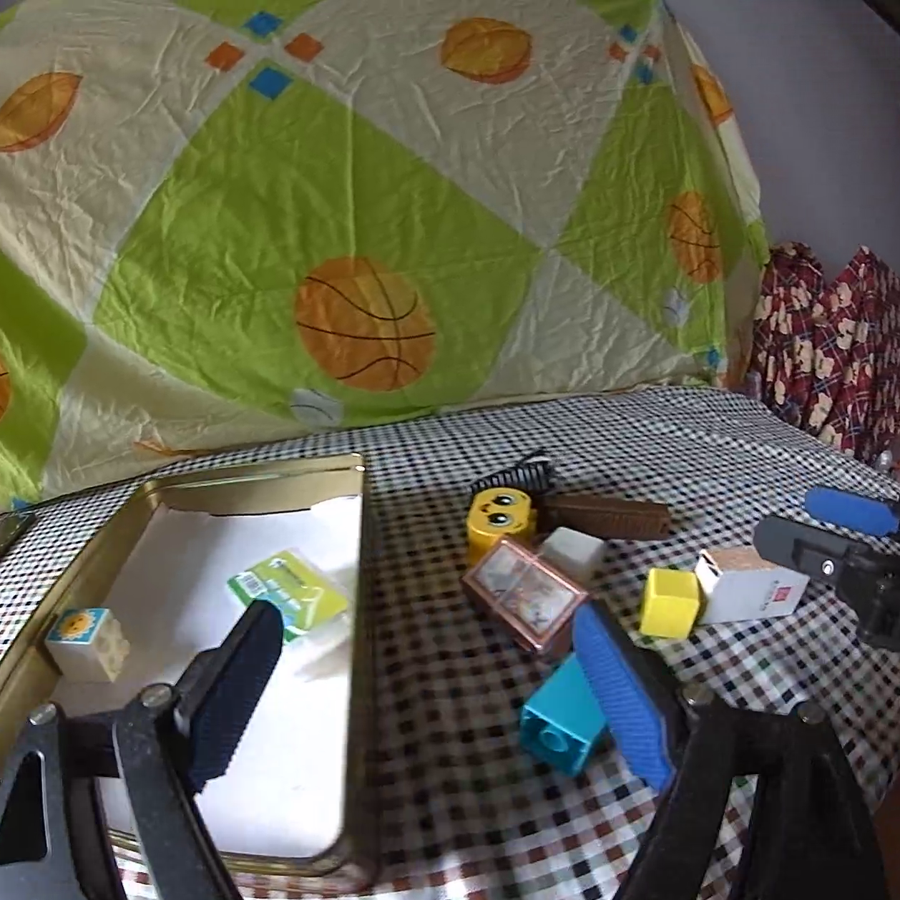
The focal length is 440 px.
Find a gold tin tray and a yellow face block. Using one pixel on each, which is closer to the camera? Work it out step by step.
Gold tin tray: at (305, 488), depth ≈ 33.7 cm
Yellow face block: at (500, 511), depth ≈ 28.0 cm
Compare the depths: 28.0 < 33.7
Answer: yellow face block
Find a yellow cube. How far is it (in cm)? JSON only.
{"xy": [671, 605], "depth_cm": 19.7}
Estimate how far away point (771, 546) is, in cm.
13.3
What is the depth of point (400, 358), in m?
0.48
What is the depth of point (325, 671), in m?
0.20
